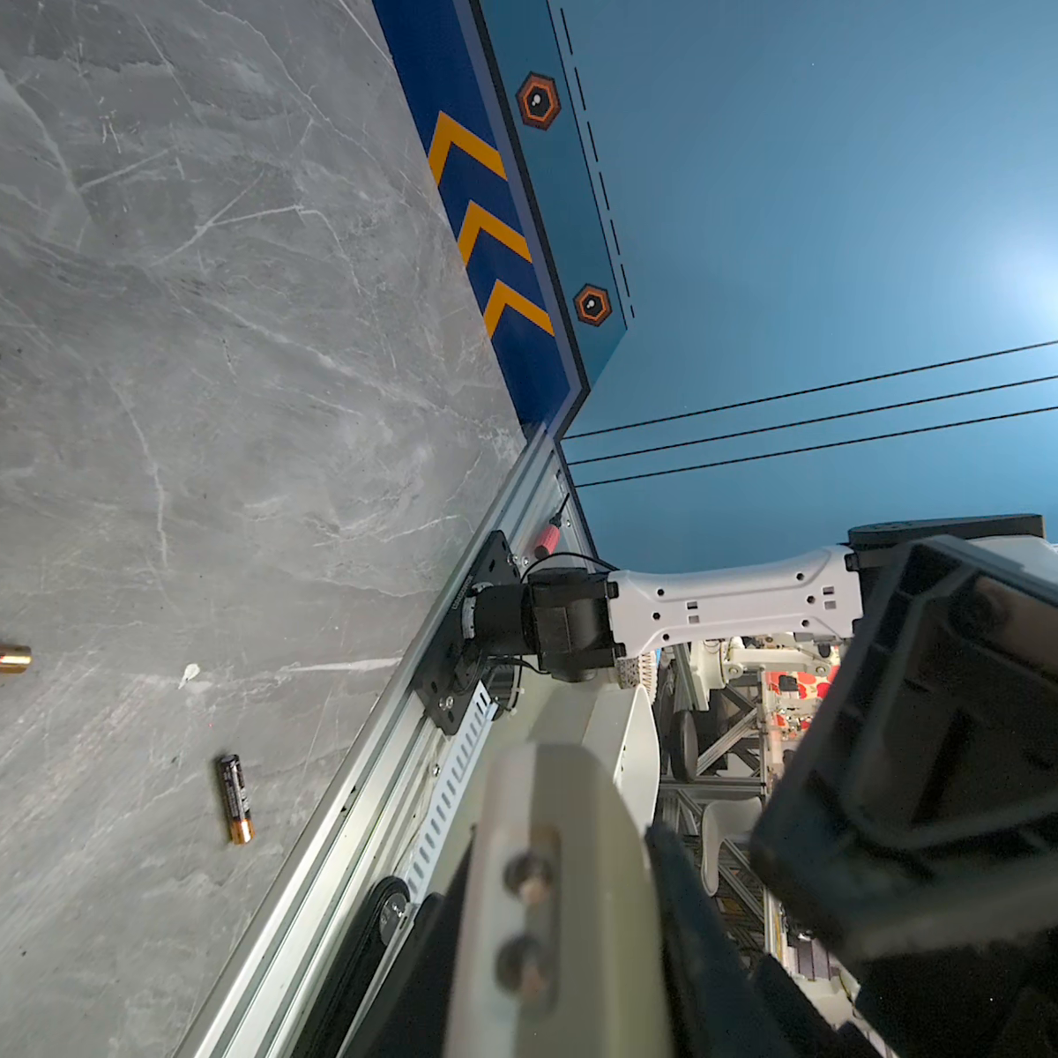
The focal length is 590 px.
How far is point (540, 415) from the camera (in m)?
0.80
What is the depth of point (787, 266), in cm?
63.5
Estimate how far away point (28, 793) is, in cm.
24.0
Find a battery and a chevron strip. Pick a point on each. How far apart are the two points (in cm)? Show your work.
Battery: pixel (227, 762), depth ≈ 31.6 cm
Chevron strip: pixel (450, 134), depth ≈ 63.6 cm
Difference in the image plane ≈ 50.9 cm
Depth difference = 63.6 - 31.6 = 32.0 cm
Distance = √(difference in the image plane² + depth difference²) = √(50.9² + 32.0²) = 60.1 cm
